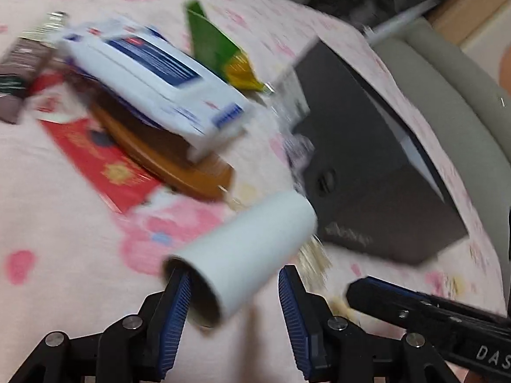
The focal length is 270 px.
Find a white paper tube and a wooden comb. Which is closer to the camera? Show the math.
White paper tube: at (248, 251), depth ≈ 12.2 cm
Wooden comb: at (170, 160), depth ≈ 16.8 cm
Depths: 12.2 < 16.8
Answer: white paper tube
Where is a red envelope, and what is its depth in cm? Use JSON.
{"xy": [100, 160], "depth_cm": 15.0}
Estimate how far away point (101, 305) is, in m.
0.110
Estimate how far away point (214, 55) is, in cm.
21.7
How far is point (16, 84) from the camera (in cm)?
12.3
